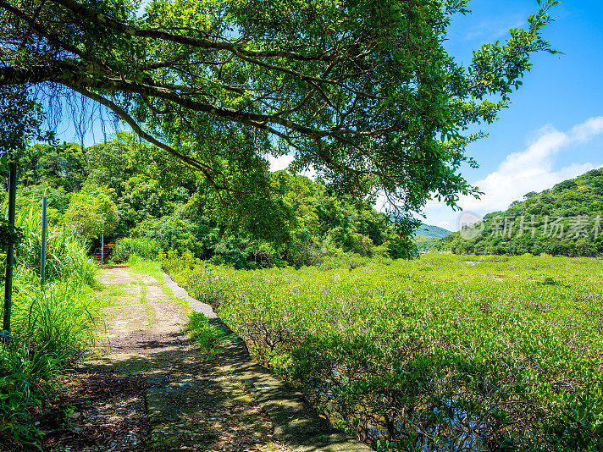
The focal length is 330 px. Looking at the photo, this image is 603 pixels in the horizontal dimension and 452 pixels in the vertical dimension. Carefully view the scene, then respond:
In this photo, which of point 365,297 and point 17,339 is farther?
point 365,297

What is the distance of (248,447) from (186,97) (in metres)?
4.91

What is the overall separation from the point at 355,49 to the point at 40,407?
4.92 m

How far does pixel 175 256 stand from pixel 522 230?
6269 cm

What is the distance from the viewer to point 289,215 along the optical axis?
6796mm

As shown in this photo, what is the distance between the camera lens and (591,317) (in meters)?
6.38

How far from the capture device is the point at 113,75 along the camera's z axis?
12.4 feet

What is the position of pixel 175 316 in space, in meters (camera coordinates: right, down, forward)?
(-2.72, 1.95, 7.25)

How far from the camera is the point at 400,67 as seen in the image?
342 centimetres

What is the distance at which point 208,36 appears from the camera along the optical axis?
4655 mm

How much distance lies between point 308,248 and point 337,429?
1971 cm

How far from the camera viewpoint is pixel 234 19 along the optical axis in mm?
4856

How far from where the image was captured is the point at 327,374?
11.4ft

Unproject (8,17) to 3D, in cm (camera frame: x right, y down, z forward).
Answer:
(-266, -190, 307)

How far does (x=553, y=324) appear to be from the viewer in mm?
5331

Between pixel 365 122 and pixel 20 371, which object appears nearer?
pixel 20 371

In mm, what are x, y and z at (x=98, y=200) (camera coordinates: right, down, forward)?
(-13501, -1731, 22393)

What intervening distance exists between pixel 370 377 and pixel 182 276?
37.5 ft

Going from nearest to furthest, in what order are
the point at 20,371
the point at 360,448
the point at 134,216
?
the point at 360,448
the point at 20,371
the point at 134,216

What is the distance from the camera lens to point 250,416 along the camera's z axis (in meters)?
3.12

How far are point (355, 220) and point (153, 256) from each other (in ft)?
66.6

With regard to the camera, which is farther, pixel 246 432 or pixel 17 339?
pixel 17 339

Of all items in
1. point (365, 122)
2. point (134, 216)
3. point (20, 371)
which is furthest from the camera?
point (134, 216)
